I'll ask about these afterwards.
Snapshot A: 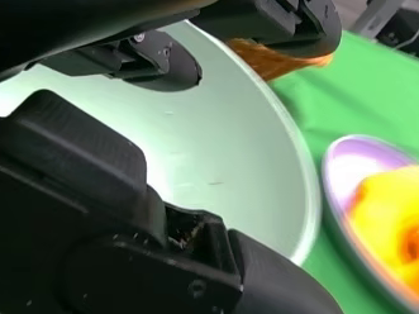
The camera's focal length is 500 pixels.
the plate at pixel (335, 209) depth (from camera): 359 millimeters
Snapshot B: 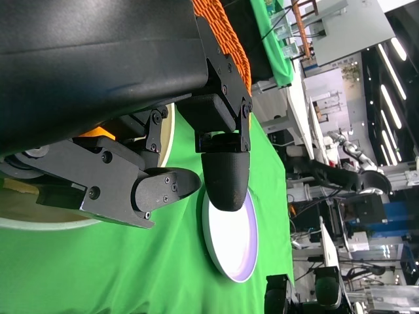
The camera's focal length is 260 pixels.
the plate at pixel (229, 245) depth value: 451 millimeters
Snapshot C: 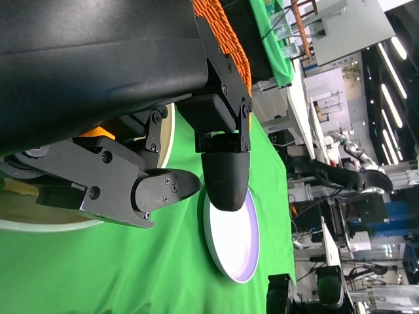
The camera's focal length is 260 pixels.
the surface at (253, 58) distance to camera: 1031 millimeters
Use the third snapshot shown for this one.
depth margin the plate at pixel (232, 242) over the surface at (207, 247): 65 millimeters
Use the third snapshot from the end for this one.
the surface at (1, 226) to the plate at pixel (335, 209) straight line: 313 millimeters
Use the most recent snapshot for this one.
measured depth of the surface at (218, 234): 423 millimeters
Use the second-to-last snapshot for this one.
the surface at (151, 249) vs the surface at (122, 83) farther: the surface at (151, 249)
